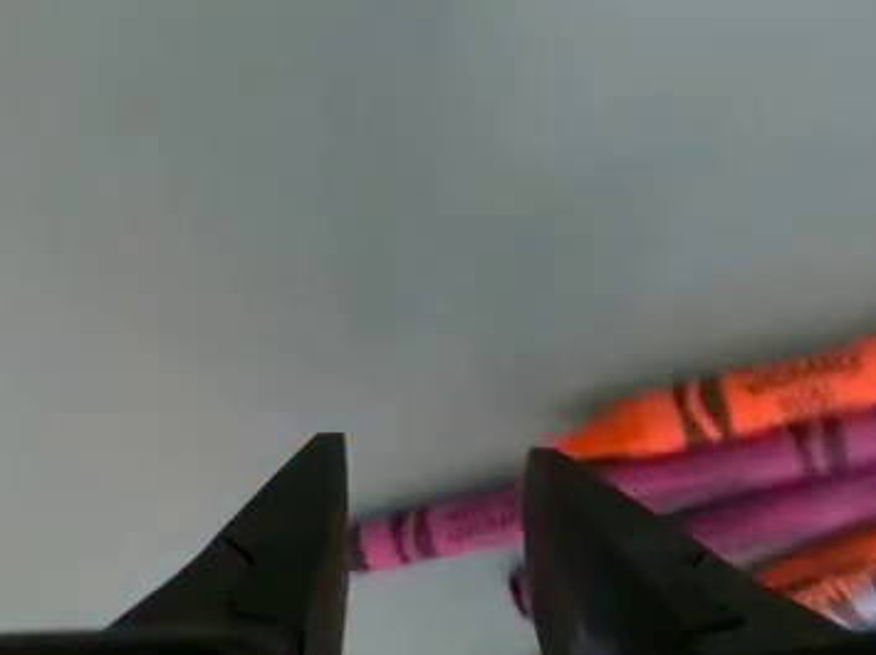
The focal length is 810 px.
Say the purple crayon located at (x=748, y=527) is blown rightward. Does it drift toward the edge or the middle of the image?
The edge.
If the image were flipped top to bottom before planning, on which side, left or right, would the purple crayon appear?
Right.
